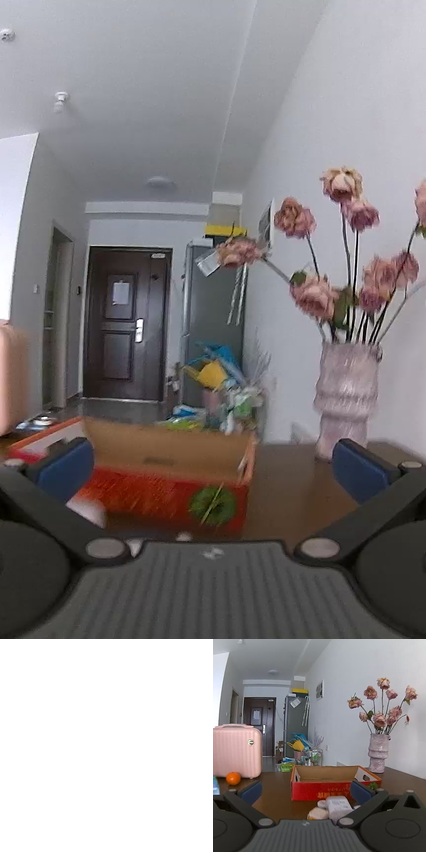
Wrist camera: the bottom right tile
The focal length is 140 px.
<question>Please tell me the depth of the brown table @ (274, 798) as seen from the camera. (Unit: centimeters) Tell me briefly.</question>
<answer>43.5 cm or so.</answer>
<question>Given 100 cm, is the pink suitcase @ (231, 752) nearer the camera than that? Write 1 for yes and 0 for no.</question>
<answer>1</answer>
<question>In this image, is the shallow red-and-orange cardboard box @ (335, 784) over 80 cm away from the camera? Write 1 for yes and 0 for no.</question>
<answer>0</answer>
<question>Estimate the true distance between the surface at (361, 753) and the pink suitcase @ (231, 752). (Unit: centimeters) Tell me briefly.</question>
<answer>Roughly 116.8 cm in a straight line.</answer>
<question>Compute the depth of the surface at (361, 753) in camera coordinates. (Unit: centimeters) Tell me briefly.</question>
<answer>135.4 cm from the camera.</answer>
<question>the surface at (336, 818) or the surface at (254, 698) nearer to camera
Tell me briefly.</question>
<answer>The surface at (336, 818) sits closer.</answer>
